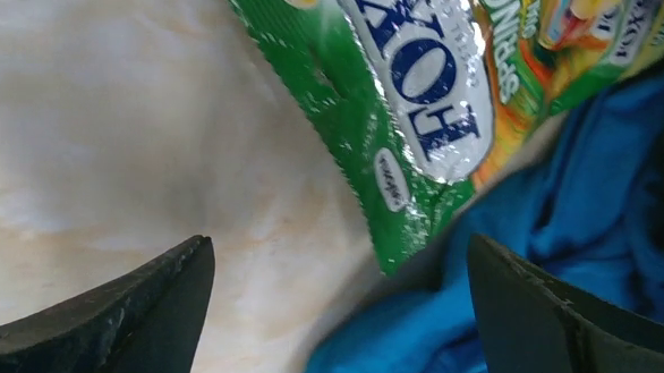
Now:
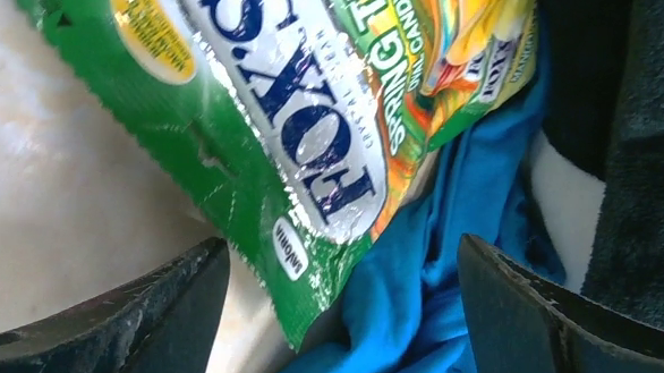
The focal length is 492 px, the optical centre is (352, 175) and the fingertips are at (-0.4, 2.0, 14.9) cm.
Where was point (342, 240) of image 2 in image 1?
[443, 180]
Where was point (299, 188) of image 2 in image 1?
[403, 120]
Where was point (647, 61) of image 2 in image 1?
out of view
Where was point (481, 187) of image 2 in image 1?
[606, 159]
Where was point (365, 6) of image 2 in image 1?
out of view
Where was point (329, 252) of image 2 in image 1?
[429, 189]
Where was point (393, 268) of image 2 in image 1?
[499, 224]
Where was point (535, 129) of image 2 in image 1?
out of view
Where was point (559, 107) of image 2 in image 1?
out of view
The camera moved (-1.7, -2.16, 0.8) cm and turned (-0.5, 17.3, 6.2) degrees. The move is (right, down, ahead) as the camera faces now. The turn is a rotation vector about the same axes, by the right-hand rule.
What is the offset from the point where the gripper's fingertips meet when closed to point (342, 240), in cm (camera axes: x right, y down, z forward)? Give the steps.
Same point in image 1: (443, 180)
Lens distortion: small
With the camera's turn undone = (443, 180) rotated by (0.5, -17.3, -6.2) degrees = (293, 174)
Disparity in y = 174 - 240 = -66 px
Pixels from centre = 174 - 175 = -1 px
Depth = (focal length * move down - pixels from centre * move ahead) / disparity = (492 * (-2.16) - (-1) * 0.8) / (-66) = (-1062.72 - (-0.8)) / (-66) = -1061.92 / (-66) = 16.1 cm
Right of the camera = (x - centre x) * depth / focal length = (342 - 352) * 16.1 / 492 = -0.3 cm
Down from the camera = (y - centre y) * depth / focal length = (240 - 175) * 16.1 / 492 = 2.1 cm
From the fingertips = (right, down, depth) - fingertips = (-0.3, 2.1, 16.1) - (-0.4, 2.0, 14.9) = (0.1, 0.1, 1.2) cm
Would closing now pinch that exact spot? maybe
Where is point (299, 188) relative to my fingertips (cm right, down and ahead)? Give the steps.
Same point in image 1: (403, 120)
Lens distortion: small
With the camera's turn undone = (403, 120) rotated by (0.5, -17.3, -6.2) degrees = (247, 118)
Disparity in y = 118 - 188 = -70 px
Pixels from centre = 118 - 175 = -57 px
Depth = (focal length * move down - pixels from centre * move ahead) / disparity = (492 * (-2.16) - (-57) * 0.8) / (-70) = (-1062.72 - (-45.6)) / (-70) = -1017.12 / (-70) = 14.5 cm
Right of the camera = (x - centre x) * depth / focal length = (299 - 352) * 14.5 / 492 = -1.6 cm
Down from the camera = (y - centre y) * depth / focal length = (188 - 175) * 14.5 / 492 = 0.4 cm
From the fingertips = (right, down, depth) - fingertips = (-1.6, 0.4, 14.5) - (-0.4, 2.0, 14.9) = (-1.2, -1.6, -0.4) cm
Would closing now pinch that exact spot? maybe
